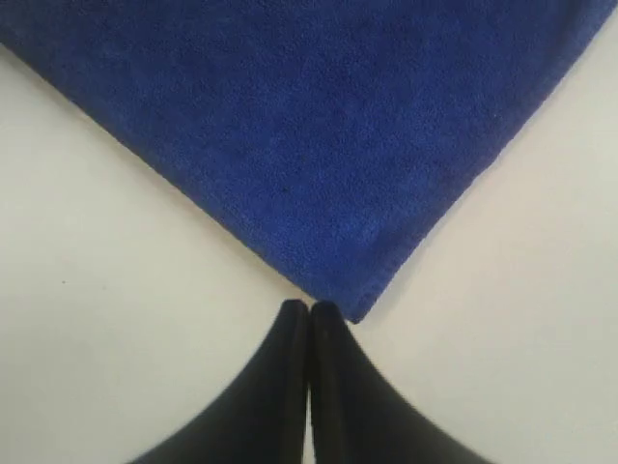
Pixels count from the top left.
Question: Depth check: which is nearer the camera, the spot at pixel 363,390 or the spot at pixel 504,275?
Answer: the spot at pixel 363,390

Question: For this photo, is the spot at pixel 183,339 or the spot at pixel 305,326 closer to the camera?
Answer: the spot at pixel 305,326

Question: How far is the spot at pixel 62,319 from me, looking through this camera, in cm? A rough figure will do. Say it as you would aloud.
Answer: twenty-two centimetres

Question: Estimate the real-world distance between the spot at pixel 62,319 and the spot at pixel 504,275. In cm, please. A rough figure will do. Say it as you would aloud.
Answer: twenty centimetres

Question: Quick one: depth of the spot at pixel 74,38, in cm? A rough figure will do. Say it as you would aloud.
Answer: twenty-two centimetres

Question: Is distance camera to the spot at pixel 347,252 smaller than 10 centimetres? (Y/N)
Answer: N

